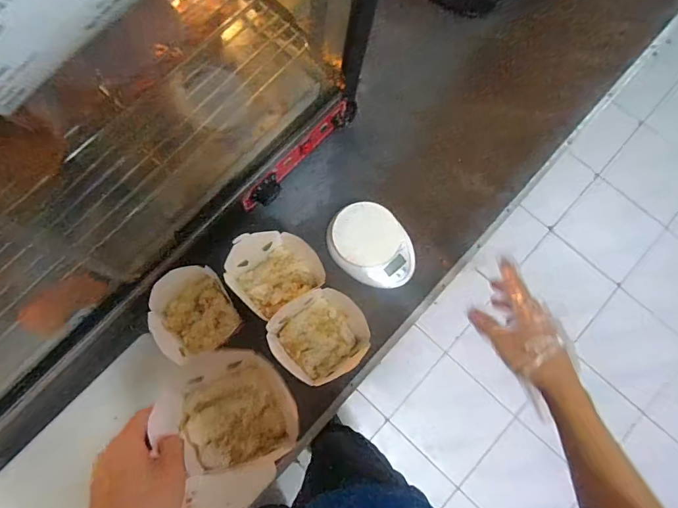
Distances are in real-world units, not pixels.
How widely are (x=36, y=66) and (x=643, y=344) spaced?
1980mm

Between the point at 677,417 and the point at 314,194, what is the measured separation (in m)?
1.819

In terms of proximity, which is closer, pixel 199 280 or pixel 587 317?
pixel 199 280

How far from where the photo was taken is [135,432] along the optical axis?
371mm

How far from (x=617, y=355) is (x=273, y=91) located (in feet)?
5.739

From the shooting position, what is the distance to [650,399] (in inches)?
69.14

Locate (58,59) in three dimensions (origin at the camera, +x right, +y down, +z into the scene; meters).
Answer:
(-0.113, -0.078, 0.162)

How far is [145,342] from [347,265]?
0.332m

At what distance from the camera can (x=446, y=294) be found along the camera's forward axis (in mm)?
1410

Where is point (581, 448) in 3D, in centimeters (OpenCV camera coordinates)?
(25.8, 20.9, 47.4)

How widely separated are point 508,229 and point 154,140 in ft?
4.858

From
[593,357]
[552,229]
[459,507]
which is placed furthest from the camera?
[593,357]

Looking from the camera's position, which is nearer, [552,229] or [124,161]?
[124,161]

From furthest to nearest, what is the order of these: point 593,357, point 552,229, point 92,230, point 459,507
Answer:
point 593,357 > point 552,229 > point 459,507 > point 92,230

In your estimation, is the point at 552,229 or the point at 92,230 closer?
the point at 92,230

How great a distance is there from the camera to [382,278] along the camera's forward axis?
0.693 metres

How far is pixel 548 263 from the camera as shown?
1722 millimetres

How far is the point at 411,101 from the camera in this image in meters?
0.798

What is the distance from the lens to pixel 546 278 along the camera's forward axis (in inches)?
69.35

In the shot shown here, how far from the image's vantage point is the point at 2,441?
541 mm

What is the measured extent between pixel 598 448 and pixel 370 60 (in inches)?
26.95

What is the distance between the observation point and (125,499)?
0.326 metres

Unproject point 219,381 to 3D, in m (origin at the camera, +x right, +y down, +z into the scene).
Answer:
(-0.142, 0.151, 0.488)
